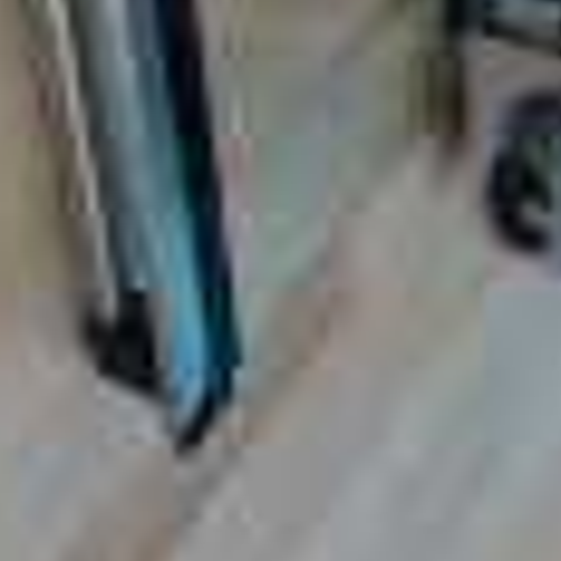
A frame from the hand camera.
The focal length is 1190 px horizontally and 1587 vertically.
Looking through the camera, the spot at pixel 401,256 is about 47.7 centimeters away.
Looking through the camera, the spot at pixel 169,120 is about 29.9 centimeters away.
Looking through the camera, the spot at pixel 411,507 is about 52.0 centimeters away.
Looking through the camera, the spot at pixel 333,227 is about 43.3 centimeters away.
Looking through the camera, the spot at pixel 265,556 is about 43.5 centimeters away.
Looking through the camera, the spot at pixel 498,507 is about 59.6 centimeters away.
